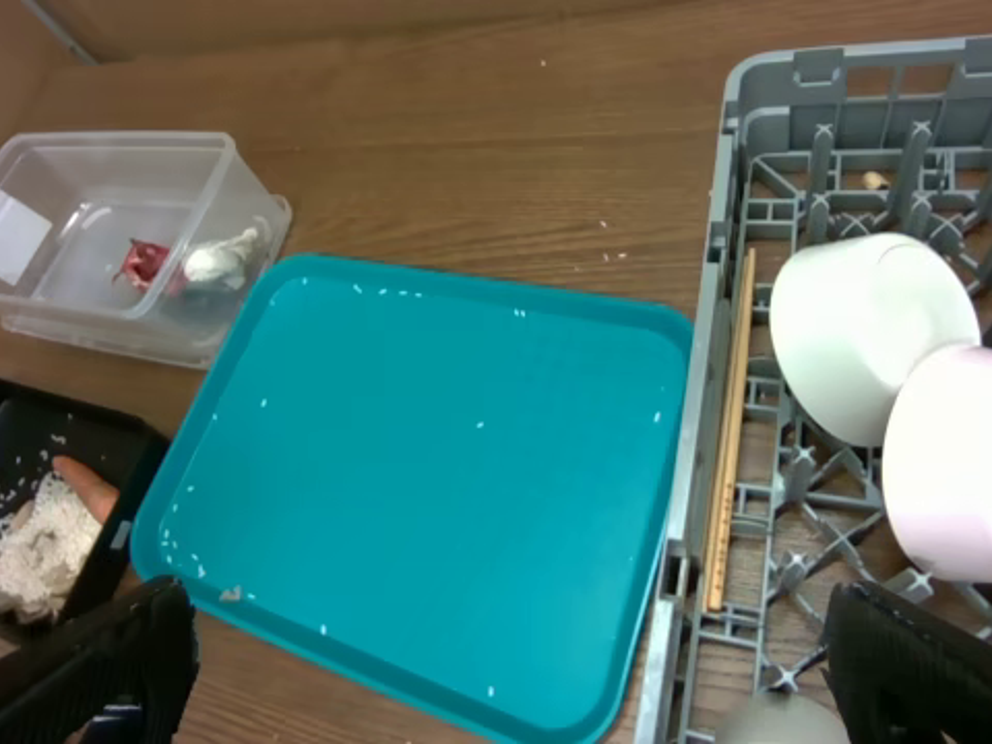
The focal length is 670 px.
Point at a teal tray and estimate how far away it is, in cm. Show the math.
Location: (408, 492)
Opposite edges: (362, 681), (461, 278)
Apparent size = sqrt((461 - 362)^2 + (681 - 278)^2) = 415 px
Physical size: about 30.6 cm
Depth = focal length * physical size / apparent size = 670 * 30.6 / 415 = 49.4 cm
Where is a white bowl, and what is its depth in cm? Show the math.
Location: (873, 308)
Opposite edges: (794, 394), (932, 252)
Apparent size = sqrt((932 - 794)^2 + (394 - 252)^2) = 198 px
Physical size: about 10.5 cm
Depth = focal length * physical size / apparent size = 670 * 10.5 / 198 = 35.5 cm
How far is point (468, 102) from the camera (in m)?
0.66
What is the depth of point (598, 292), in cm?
51.9
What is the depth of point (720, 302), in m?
0.40
